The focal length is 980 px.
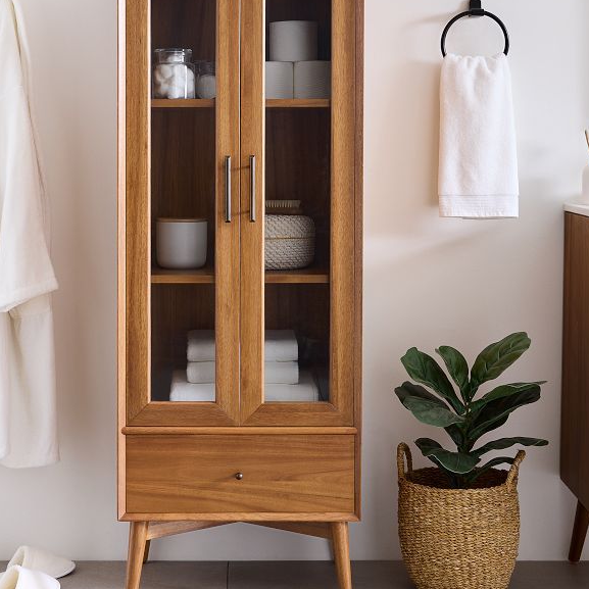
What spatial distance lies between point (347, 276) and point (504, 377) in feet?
2.26

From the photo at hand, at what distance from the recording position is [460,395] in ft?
8.83

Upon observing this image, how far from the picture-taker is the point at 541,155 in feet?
8.91

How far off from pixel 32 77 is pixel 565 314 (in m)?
1.59

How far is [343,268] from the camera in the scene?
2.35 meters

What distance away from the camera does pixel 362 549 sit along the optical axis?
2791 mm

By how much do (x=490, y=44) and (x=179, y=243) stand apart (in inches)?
40.9

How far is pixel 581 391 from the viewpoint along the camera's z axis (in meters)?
2.57

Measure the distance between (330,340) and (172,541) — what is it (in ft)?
2.75

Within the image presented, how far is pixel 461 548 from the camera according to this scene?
7.96 ft

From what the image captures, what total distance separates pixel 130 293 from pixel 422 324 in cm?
86

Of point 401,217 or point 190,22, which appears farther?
point 401,217

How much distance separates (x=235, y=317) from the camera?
2.35m

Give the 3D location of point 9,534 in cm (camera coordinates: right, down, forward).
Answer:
(-80, 68, 277)

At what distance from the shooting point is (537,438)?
2.78 meters

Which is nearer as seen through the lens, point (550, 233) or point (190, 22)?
point (190, 22)

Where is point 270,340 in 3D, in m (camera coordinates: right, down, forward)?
(-0.06, 0.11, 2.36)

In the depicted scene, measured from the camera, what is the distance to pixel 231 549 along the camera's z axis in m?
2.78

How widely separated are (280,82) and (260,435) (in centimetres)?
85

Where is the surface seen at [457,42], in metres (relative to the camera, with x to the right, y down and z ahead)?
(0.45, -0.69, 2.67)
